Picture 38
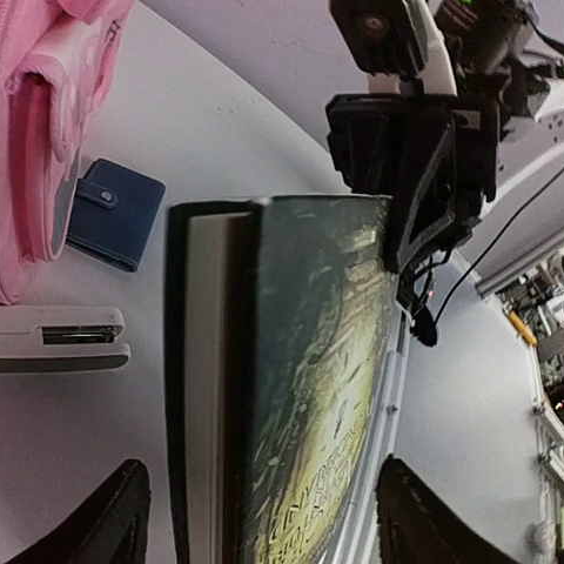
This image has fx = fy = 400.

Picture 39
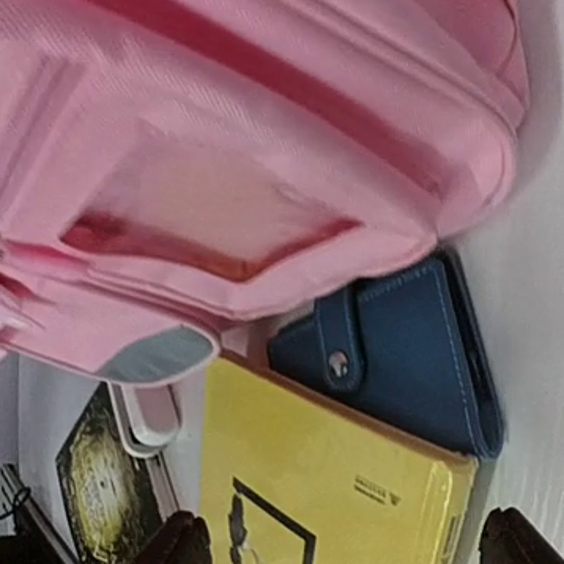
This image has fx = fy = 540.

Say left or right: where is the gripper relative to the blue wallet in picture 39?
left
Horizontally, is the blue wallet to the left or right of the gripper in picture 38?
left
